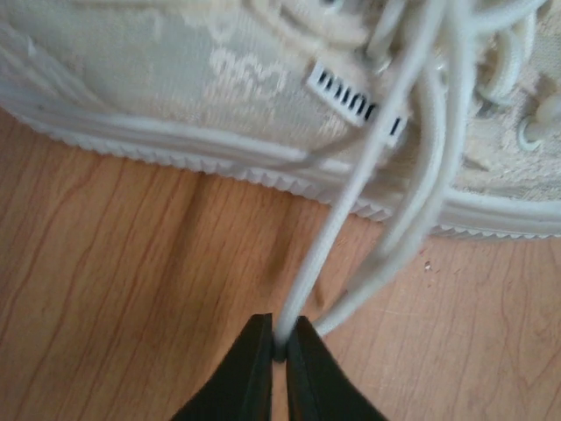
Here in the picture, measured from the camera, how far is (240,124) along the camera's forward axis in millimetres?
77

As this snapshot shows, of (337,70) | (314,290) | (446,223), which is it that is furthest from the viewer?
(314,290)

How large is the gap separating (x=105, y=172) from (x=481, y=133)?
0.384ft

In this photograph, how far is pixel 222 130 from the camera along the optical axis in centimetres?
8.0

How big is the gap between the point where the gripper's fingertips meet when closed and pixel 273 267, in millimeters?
36

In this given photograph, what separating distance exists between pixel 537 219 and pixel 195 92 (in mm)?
99

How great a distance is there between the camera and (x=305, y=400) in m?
0.062

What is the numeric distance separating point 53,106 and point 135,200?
48 mm

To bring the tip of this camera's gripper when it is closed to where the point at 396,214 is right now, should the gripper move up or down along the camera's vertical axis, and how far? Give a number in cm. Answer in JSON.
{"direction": "up", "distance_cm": 3.4}

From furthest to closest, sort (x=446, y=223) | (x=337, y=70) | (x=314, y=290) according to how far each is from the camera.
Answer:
(x=314, y=290) → (x=446, y=223) → (x=337, y=70)

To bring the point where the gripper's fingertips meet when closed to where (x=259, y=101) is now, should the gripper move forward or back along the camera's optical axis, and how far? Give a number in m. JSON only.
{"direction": "back", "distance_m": 0.023}

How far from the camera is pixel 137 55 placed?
6.4 cm

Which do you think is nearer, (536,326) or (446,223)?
(446,223)

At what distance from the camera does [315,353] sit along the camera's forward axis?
71 millimetres

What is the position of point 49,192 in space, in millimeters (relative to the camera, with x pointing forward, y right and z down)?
(119, -80, -7)

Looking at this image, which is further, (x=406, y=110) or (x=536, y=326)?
(x=536, y=326)

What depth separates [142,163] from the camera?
0.122 metres

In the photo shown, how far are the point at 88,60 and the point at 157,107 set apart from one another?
0.048 feet

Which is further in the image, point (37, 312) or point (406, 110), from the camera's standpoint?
point (37, 312)

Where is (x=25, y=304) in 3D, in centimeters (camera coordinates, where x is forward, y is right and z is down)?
(11.8, -8.7, 3.2)

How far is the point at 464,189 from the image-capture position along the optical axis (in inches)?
3.52

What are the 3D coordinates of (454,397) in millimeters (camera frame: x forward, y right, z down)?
(136, 71, 74)

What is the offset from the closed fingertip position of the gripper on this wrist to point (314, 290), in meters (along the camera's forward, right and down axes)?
(0.034, 0.013, -0.005)

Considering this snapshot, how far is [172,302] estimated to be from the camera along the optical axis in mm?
124

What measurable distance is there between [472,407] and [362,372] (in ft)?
0.162

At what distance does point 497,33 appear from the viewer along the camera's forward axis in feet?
0.253

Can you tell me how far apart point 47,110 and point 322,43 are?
0.216ft
